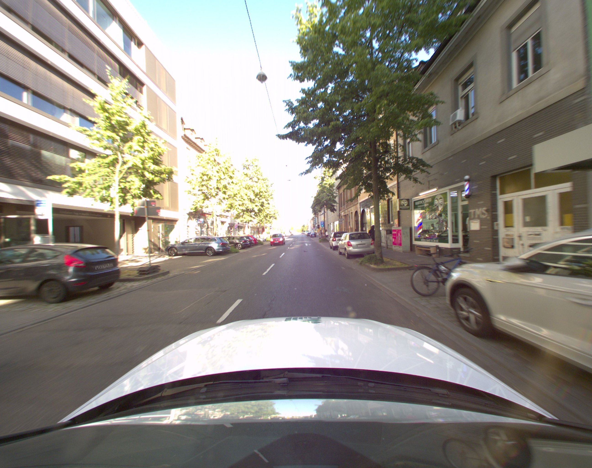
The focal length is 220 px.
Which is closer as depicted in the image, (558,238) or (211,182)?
(558,238)

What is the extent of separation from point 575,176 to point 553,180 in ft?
2.39

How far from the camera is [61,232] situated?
18094 millimetres

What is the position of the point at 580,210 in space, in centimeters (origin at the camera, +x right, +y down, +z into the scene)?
(662, -52, 523)

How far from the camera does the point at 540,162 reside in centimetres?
475

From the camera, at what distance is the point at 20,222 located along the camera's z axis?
12.8 meters

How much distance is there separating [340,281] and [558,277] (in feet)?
16.7

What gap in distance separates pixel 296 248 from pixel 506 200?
15922 mm

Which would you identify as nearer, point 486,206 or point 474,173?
point 486,206

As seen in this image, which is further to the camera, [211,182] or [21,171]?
[211,182]

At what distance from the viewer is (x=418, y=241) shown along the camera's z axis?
12.6 m

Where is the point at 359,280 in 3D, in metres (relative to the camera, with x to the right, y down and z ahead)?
(1.87, 1.50, 6.98)

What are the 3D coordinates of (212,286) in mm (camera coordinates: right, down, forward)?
(-2586, 1579, 6544)

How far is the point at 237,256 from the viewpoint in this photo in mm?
15627

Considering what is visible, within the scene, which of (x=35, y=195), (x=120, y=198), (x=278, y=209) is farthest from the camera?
(x=278, y=209)

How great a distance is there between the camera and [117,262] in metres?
6.87

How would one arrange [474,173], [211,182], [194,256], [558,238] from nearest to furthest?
[558,238], [474,173], [194,256], [211,182]

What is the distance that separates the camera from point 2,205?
31.5 ft

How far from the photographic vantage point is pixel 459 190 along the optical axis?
389 inches

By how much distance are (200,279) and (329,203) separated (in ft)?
82.7

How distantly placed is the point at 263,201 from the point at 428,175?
2054cm

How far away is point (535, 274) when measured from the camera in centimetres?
234

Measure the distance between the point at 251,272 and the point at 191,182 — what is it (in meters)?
12.3
